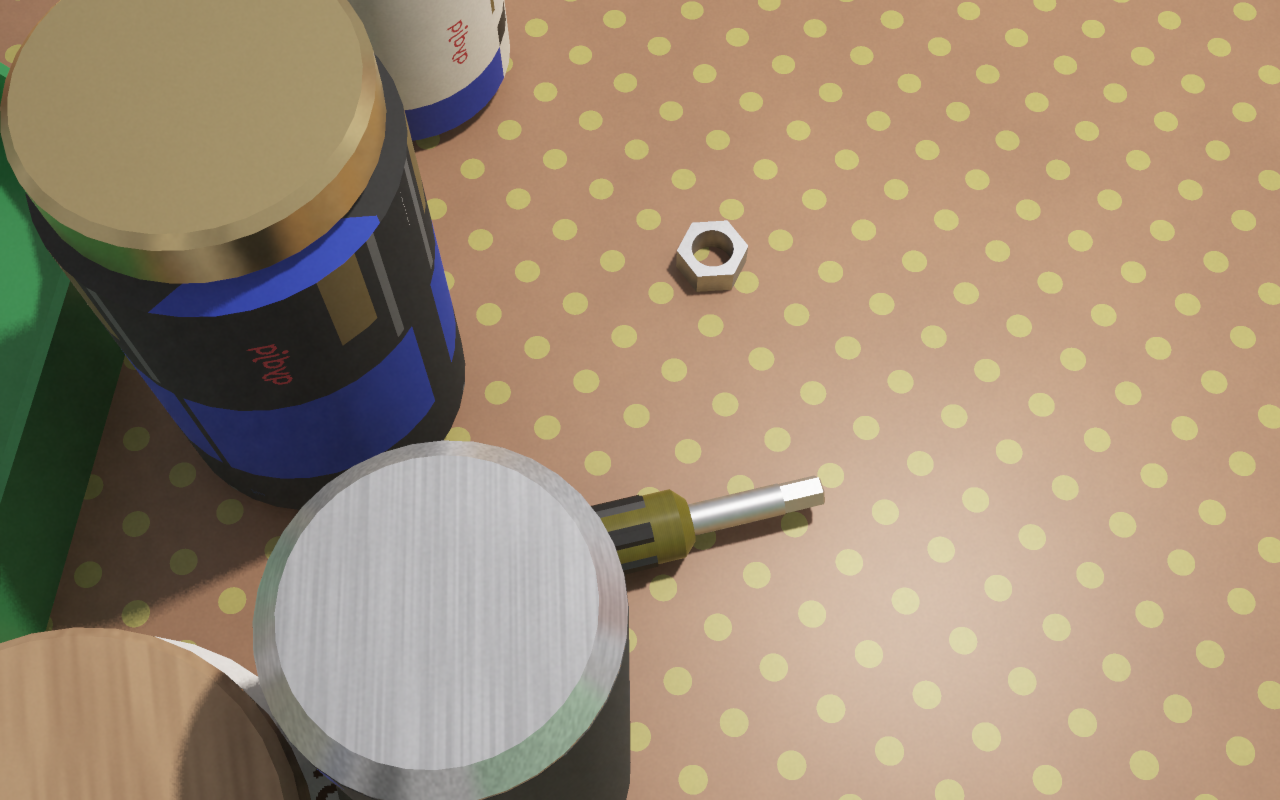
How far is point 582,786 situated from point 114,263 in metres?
0.12

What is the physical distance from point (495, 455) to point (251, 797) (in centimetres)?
7.0

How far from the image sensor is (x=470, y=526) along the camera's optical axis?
7.92 inches

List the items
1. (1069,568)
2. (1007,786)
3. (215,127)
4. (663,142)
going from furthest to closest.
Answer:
(663,142) > (1069,568) > (1007,786) > (215,127)

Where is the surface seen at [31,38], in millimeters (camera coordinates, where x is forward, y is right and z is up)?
(247, -106, 63)

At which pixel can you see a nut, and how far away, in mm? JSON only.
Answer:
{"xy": [717, 239], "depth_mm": 371}

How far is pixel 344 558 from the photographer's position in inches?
7.84

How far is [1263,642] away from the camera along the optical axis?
1.088ft

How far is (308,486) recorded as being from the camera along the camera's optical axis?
1.061 ft

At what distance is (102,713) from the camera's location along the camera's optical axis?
230 millimetres

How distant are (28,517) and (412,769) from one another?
17.0 cm

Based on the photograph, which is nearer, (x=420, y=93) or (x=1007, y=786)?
(x=1007, y=786)

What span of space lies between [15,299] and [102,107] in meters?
0.14

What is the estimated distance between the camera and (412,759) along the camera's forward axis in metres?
0.19

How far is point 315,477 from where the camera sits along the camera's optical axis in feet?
1.05

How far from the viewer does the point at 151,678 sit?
0.23m

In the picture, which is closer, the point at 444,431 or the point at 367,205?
the point at 367,205

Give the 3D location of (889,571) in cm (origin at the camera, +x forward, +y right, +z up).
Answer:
(33.8, 6.0, -4.1)
